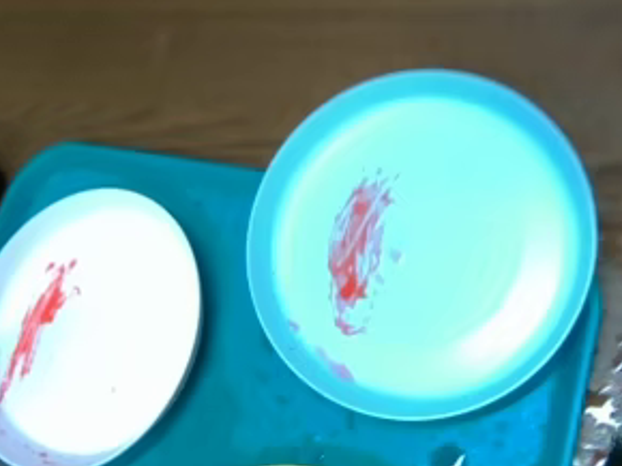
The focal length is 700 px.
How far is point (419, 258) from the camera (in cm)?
38.0
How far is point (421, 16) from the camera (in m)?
0.462
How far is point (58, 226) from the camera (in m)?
0.495
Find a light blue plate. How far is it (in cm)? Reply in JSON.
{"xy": [423, 224], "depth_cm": 38.4}
